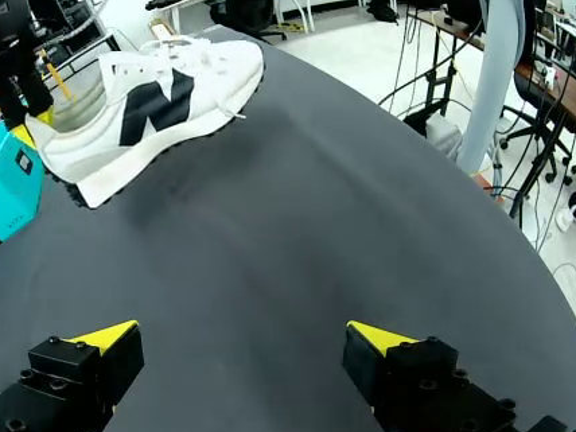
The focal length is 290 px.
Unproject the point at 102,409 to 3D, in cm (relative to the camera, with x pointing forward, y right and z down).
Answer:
(5.7, -5.3, 5.9)

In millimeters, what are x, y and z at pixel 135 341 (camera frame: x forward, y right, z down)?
(92, -58, 50)

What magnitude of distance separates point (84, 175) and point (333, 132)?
0.34 metres

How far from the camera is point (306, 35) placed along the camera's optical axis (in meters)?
2.59

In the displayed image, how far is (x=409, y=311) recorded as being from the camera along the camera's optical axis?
0.26m

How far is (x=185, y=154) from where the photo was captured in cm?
43.8

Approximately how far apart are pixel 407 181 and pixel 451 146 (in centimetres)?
90.3

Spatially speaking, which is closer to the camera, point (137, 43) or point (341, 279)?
point (341, 279)

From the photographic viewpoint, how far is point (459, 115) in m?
1.53

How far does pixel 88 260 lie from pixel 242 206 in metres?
0.25

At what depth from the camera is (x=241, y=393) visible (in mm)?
227

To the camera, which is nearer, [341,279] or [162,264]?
[341,279]

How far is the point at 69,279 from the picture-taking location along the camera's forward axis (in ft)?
1.05

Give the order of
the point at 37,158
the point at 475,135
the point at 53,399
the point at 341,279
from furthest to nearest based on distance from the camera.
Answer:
the point at 475,135
the point at 37,158
the point at 341,279
the point at 53,399

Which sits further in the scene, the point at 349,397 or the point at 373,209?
the point at 373,209

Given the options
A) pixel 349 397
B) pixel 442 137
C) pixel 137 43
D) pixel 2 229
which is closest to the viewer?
pixel 349 397

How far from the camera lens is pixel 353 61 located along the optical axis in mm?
2100

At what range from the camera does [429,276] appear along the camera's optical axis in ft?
0.89

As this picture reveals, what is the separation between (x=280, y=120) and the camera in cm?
45.4

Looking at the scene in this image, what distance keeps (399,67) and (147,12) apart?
2.56m

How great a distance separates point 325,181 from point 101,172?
26.5 cm

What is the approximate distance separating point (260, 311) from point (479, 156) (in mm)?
827

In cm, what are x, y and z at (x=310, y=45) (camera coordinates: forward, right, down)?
(240.7, 27.2, -165.1)
